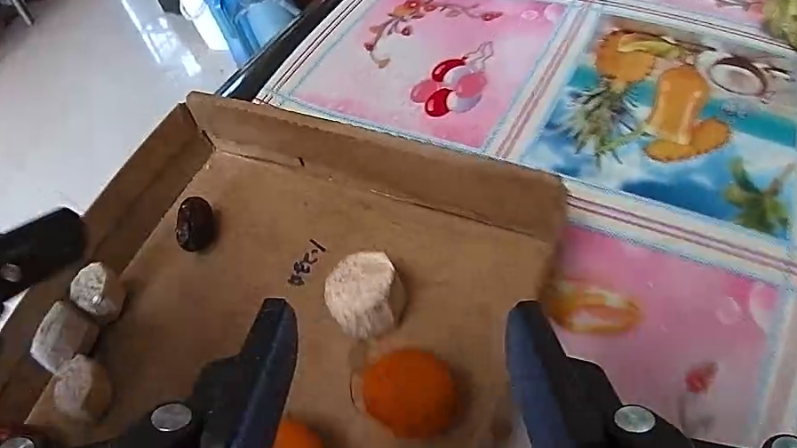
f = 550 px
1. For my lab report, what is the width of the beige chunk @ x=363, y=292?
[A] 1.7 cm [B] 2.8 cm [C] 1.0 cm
B
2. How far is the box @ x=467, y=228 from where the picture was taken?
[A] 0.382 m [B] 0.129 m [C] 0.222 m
C
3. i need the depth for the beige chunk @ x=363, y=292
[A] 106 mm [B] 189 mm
B
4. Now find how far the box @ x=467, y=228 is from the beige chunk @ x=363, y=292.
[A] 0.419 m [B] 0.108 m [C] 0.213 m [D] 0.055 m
D
